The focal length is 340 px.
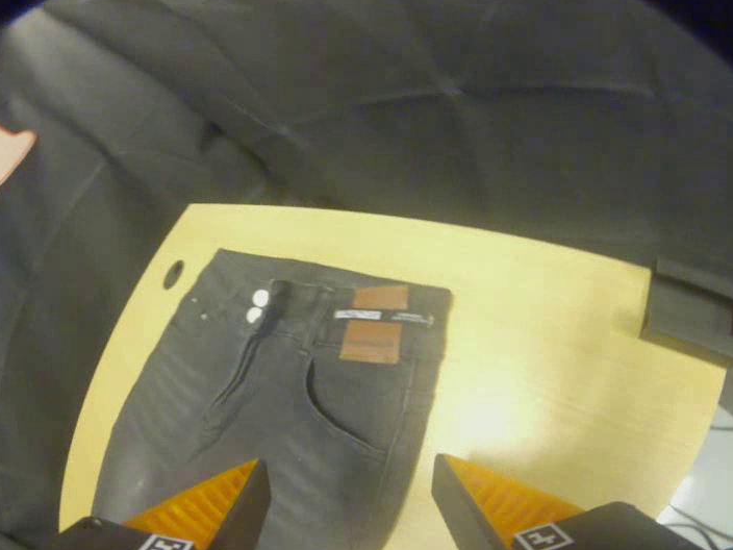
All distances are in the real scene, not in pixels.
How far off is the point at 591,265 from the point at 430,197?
1.505 ft

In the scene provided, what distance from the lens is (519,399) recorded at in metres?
0.174

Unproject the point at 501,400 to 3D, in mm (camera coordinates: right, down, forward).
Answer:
(84, 84, 179)

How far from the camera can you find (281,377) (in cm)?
24.7

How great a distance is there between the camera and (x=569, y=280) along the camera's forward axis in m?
0.201

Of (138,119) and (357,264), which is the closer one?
(357,264)

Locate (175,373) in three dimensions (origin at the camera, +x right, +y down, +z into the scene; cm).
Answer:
(-22.5, 12.5, 33.1)

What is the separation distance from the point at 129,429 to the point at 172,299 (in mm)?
238

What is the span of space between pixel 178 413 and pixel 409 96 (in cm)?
57.2

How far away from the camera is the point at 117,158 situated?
0.594 meters

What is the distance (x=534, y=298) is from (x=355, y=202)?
62.4cm

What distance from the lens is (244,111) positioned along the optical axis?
24.77 inches

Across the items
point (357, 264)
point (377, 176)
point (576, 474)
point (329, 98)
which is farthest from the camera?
point (377, 176)

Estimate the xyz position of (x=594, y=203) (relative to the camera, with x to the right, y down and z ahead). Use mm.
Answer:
(352, -140, 423)

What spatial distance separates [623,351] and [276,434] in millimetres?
253

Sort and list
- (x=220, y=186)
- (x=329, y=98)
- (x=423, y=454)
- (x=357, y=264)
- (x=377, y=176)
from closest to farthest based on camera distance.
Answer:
(x=423, y=454), (x=357, y=264), (x=329, y=98), (x=377, y=176), (x=220, y=186)

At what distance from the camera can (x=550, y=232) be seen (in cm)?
53.1

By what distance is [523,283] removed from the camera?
21.6cm

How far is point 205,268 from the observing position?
43.5 cm

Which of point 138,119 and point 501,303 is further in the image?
point 138,119

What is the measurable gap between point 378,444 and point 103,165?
856 mm

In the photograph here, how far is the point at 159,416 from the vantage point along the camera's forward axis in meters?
0.305

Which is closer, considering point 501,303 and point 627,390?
point 627,390
